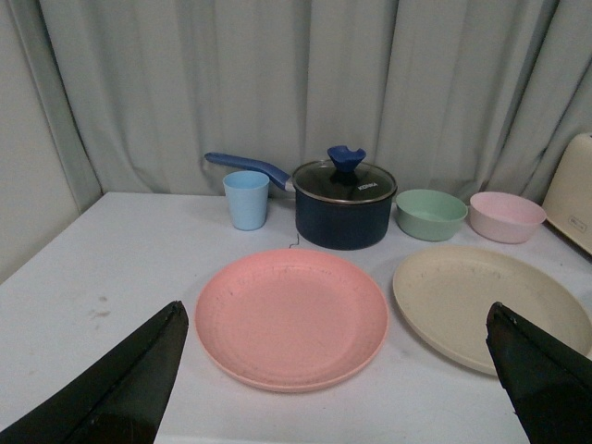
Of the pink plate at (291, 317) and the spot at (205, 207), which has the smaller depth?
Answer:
the pink plate at (291, 317)
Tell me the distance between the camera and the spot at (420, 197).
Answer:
69.0 centimeters
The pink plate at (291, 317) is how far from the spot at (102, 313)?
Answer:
24.0 centimeters
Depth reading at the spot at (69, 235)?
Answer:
61.7 centimeters
